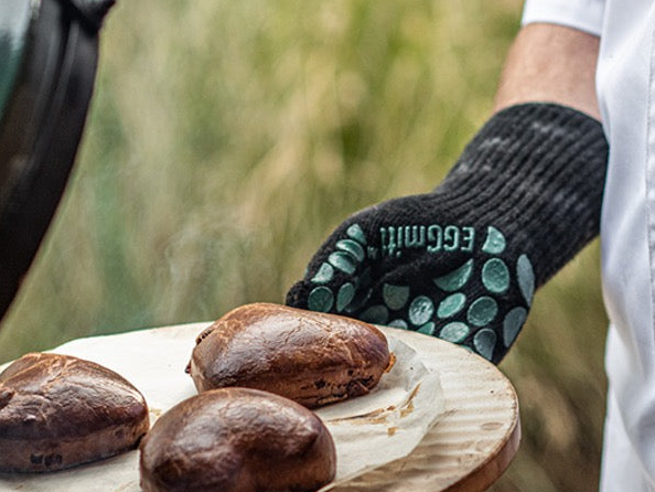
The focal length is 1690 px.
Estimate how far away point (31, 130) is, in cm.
74.4
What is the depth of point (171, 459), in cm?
86.9
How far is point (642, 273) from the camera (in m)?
1.20
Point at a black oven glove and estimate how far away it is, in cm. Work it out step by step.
Position in the image: (470, 234)
Edge pixels: (307, 309), (607, 146)
Apparent span = sqrt((607 - 307)^2 + (309 - 146)^2) = 341 px
Physical span ≈ 22.8 cm
Distance = focal length * physical span / apparent span = 1690 * 22.8 / 341 = 113.0 cm
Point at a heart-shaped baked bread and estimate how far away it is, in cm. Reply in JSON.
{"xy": [51, 416], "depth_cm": 92.6}
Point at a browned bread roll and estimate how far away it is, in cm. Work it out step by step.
Position in the image: (290, 354)
Edge pixels: (193, 350), (394, 359)
Apparent span = sqrt((394 - 193)^2 + (359 - 350)^2) = 201 px
Physical span ≈ 11.8 cm
Distance = focal length * physical span / apparent span = 1690 * 11.8 / 201 = 99.2 cm
